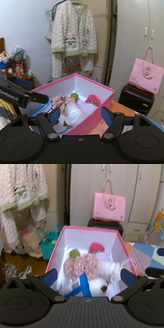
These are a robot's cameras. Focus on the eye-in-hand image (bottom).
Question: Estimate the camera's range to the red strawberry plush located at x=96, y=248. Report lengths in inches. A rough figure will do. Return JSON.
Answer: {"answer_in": 15}

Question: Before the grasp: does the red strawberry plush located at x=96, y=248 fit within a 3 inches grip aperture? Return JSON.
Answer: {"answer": true}

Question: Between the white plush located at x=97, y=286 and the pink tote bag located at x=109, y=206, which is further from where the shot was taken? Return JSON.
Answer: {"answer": "pink tote bag"}

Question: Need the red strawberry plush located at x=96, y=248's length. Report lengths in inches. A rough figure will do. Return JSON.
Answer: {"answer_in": 2}

